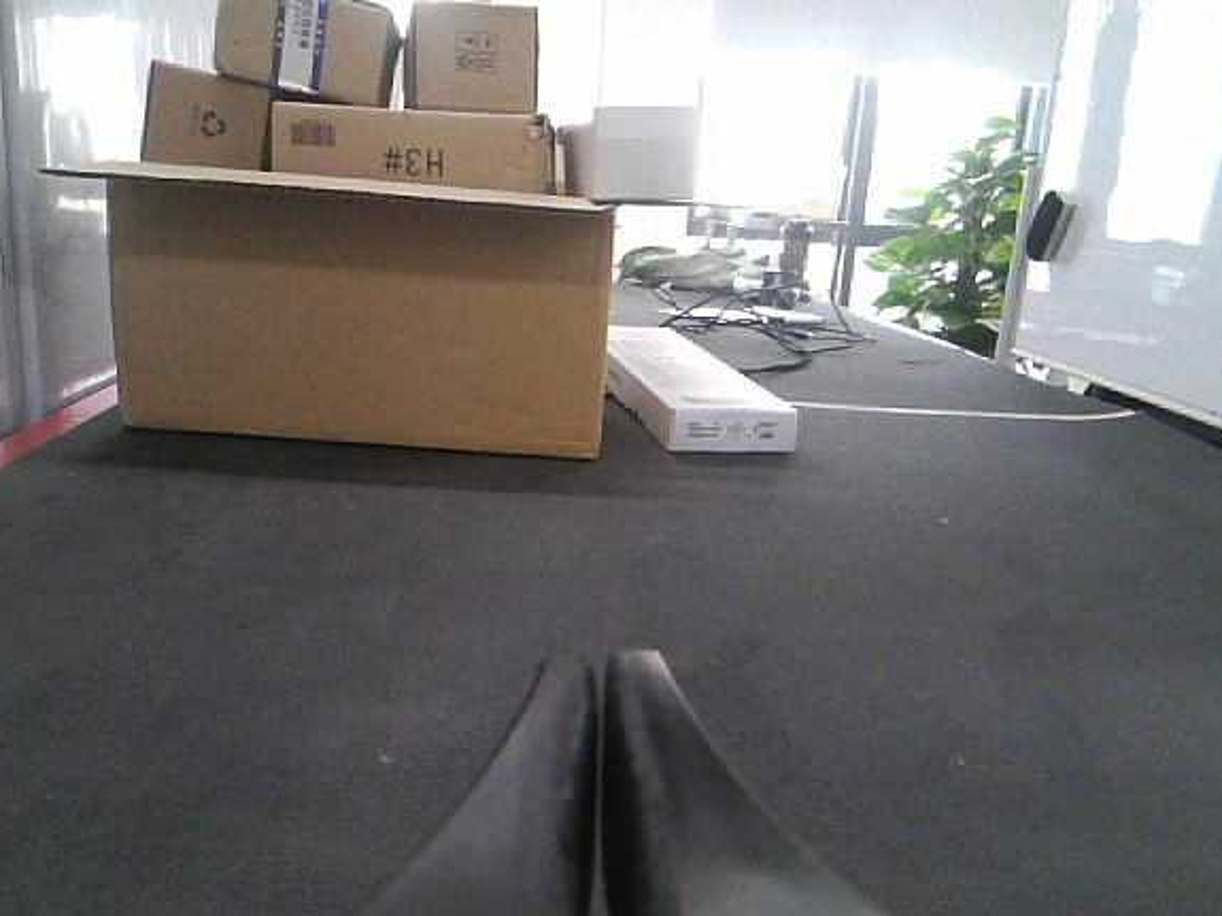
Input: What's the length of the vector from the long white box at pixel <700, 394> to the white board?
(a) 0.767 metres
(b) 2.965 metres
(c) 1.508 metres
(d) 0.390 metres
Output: (a) 0.767 metres
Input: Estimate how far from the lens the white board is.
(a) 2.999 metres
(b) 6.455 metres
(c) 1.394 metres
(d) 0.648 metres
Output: (c) 1.394 metres
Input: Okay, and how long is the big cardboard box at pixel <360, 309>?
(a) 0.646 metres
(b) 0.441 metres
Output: (b) 0.441 metres
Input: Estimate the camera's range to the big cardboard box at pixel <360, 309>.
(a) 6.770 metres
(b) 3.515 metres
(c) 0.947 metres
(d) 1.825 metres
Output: (c) 0.947 metres
